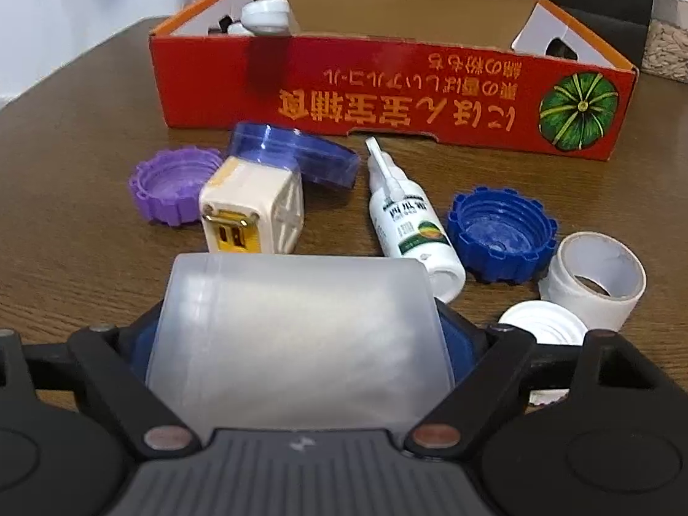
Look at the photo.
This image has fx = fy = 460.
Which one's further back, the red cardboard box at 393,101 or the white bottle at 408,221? red cardboard box
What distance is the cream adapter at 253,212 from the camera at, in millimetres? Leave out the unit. 178
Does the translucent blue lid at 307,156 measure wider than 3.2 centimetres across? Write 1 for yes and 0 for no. 0
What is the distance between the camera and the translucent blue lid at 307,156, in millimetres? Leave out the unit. 204
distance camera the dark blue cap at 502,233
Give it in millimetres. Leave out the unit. 202
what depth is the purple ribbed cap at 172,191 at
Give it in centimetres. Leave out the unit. 22.3
